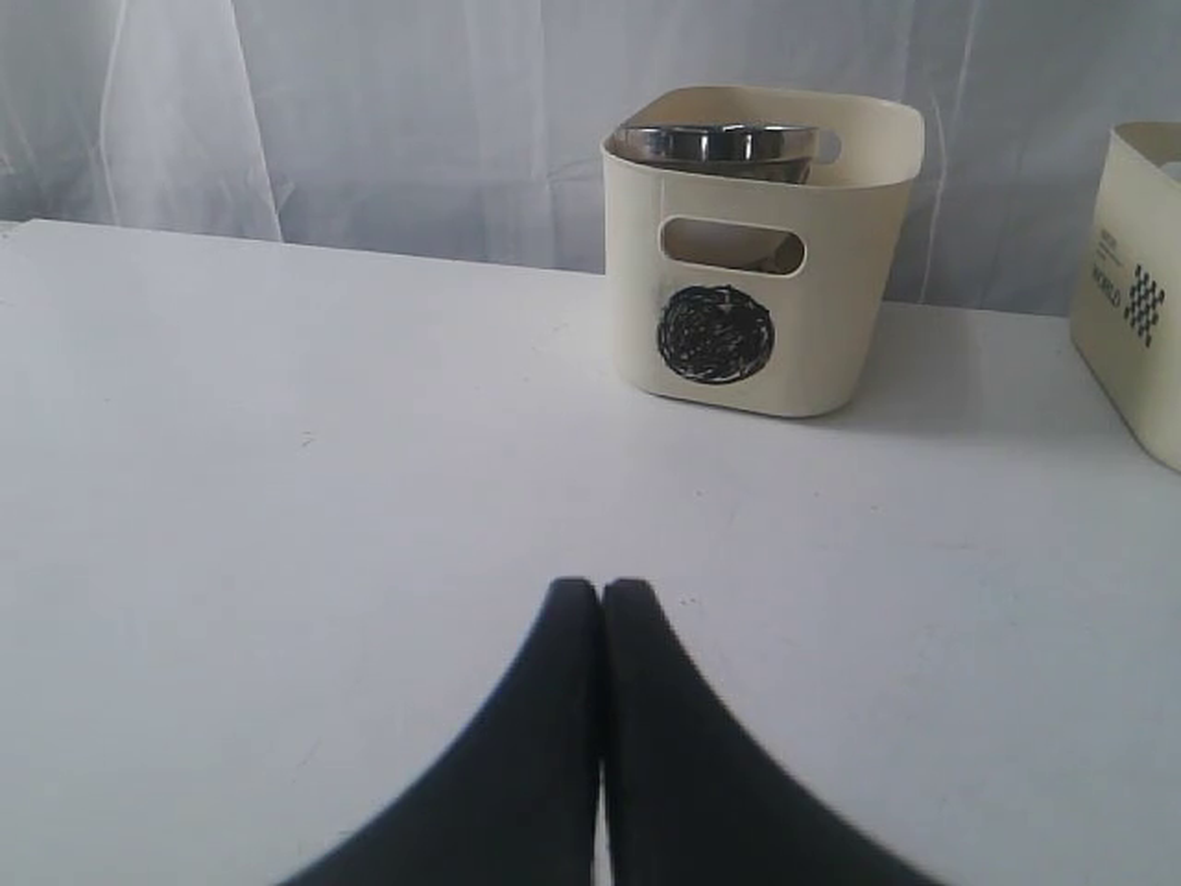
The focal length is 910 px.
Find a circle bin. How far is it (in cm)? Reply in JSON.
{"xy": [724, 327], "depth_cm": 57.3}
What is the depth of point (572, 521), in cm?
48.5
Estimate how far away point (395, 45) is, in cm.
82.1
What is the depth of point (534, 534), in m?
0.474
